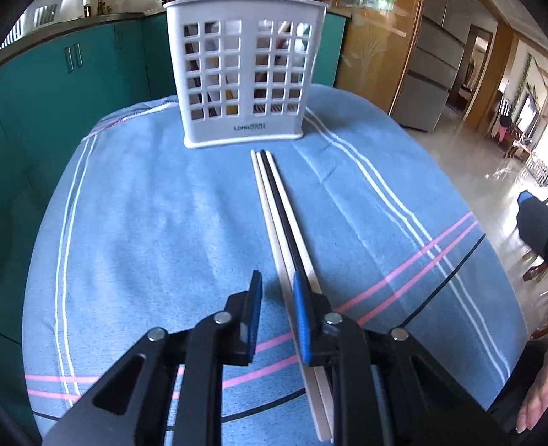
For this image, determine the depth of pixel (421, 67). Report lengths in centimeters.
100.4
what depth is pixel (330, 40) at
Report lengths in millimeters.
1006
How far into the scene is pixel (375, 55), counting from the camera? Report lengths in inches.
32.3
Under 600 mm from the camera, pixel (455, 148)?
no
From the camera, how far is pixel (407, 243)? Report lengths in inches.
6.4
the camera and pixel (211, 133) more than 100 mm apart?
yes
